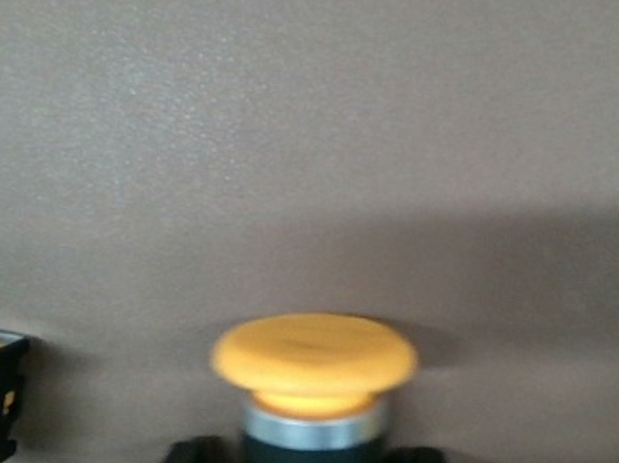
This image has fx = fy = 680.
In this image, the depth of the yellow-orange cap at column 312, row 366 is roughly 12.1 centimeters.
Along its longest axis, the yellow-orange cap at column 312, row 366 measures 3.8 centimeters.
